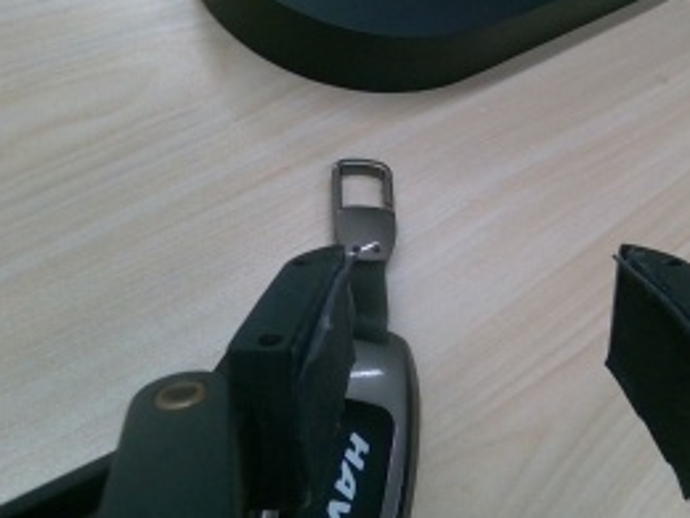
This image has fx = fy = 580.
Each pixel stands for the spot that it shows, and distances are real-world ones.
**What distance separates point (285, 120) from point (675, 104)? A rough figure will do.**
18 cm.

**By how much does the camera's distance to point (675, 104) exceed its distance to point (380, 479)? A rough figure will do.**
10 cm.

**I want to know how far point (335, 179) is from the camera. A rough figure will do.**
20 cm.

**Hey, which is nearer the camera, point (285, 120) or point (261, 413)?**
Point (261, 413).

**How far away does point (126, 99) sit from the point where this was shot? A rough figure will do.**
21 cm.

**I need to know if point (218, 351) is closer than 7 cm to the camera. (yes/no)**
No.

